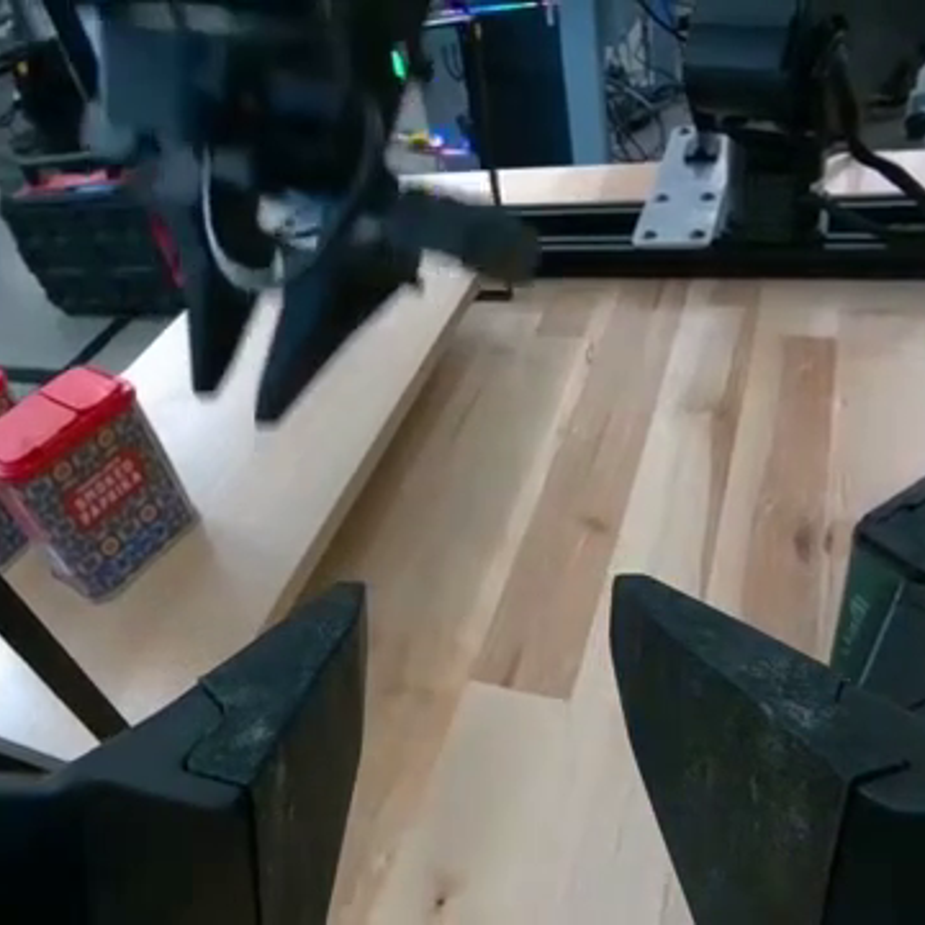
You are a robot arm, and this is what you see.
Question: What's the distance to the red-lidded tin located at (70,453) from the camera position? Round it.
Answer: 34 cm.

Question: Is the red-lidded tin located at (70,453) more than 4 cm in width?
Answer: Yes.

